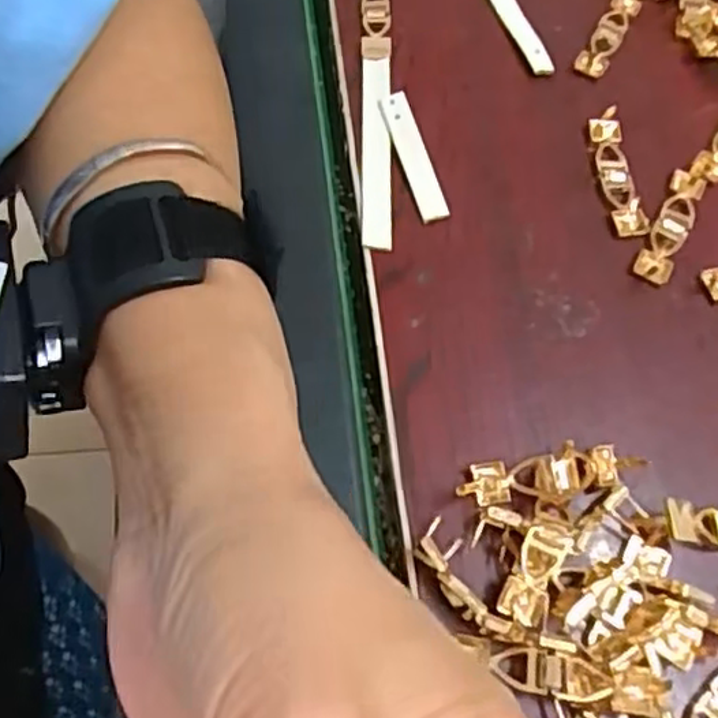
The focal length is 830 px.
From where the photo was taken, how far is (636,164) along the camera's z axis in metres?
0.311

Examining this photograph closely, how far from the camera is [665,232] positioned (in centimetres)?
29.9

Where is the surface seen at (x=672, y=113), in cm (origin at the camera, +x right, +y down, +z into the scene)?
(12.2, -9.8, 32.4)

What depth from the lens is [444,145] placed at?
306 mm

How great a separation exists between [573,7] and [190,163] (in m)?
0.198

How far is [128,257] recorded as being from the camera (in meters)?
0.213

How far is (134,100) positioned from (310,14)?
122 millimetres

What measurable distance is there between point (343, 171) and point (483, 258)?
0.062 metres

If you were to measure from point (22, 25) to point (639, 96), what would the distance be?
235mm

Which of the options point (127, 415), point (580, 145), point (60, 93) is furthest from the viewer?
point (580, 145)

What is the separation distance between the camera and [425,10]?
0.327m

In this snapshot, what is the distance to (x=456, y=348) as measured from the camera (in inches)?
11.00

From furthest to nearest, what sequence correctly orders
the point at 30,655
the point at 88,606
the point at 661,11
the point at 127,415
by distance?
the point at 88,606, the point at 30,655, the point at 661,11, the point at 127,415

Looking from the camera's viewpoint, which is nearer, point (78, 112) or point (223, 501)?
point (223, 501)

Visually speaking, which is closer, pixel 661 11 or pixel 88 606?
pixel 661 11

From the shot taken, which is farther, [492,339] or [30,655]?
[30,655]

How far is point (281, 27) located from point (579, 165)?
0.132 m

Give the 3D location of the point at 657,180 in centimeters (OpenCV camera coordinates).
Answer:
(10.9, -6.7, 30.8)

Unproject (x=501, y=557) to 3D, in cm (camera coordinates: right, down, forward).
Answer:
(4.0, 5.5, 25.3)

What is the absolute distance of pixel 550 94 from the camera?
324 mm

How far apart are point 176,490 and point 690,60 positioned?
0.278 m

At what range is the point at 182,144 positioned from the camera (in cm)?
23.3

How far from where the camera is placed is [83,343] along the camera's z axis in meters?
0.222
